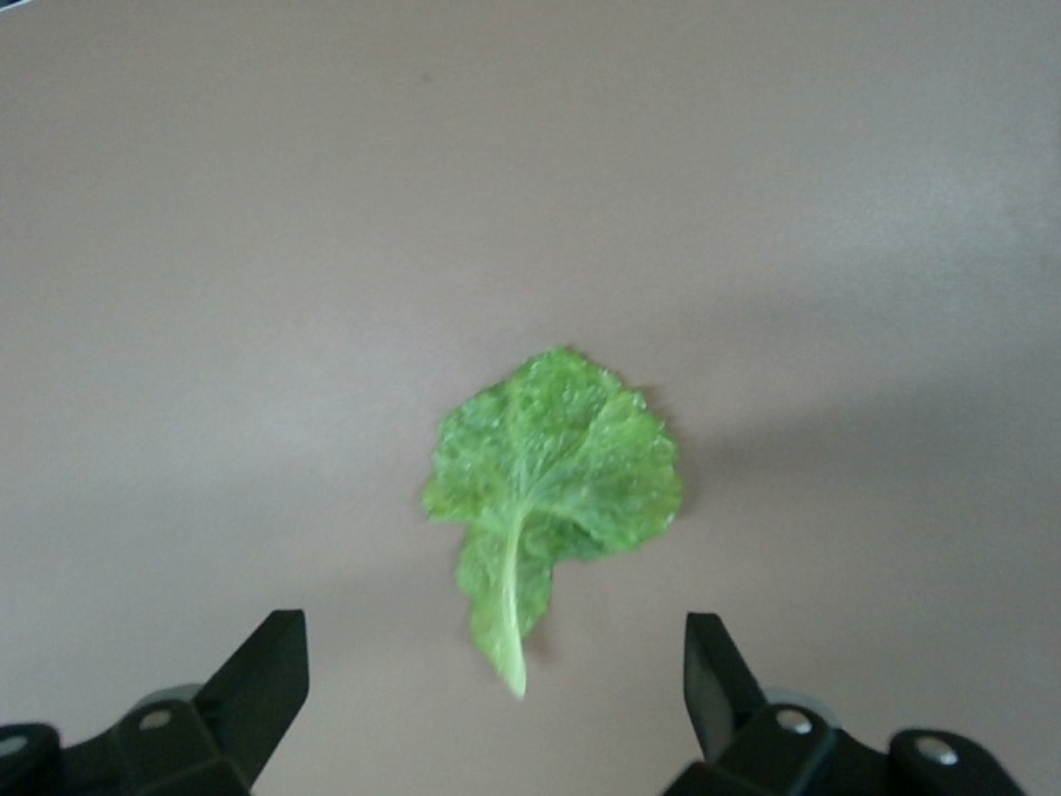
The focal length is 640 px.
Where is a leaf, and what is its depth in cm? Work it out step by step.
Location: (554, 463)
Edge pixels: (459, 585), (627, 390)
Size in the image = sqrt((627 - 459)**2 + (585 - 390)**2) = 257 px
Actual size ~ 13.8 cm
Depth = focal length * actual size / size in the image = 640 * 13.8 / 257 = 34.4 cm
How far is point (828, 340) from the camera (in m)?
0.321
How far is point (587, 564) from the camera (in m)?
0.341
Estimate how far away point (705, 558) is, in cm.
33.4
